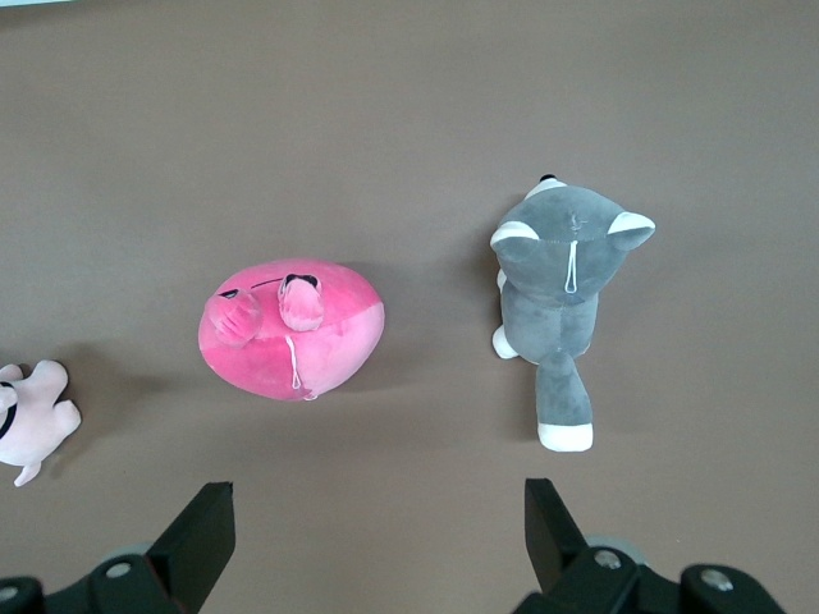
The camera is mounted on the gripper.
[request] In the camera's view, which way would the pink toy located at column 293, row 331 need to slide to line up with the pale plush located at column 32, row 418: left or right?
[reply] left
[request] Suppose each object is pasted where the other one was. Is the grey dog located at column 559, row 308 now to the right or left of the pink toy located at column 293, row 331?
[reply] left
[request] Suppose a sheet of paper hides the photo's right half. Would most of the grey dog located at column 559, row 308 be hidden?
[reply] yes
